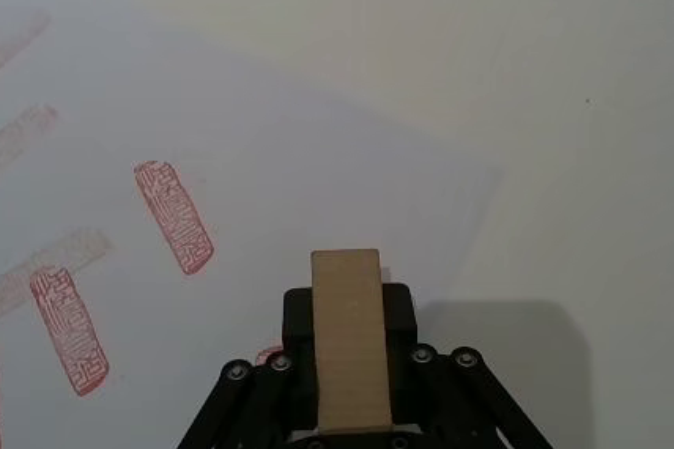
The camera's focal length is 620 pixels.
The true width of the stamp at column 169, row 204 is 1.2 centimetres.
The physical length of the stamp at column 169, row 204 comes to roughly 3.9 centimetres.
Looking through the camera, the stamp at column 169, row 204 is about 19.7 centimetres away.
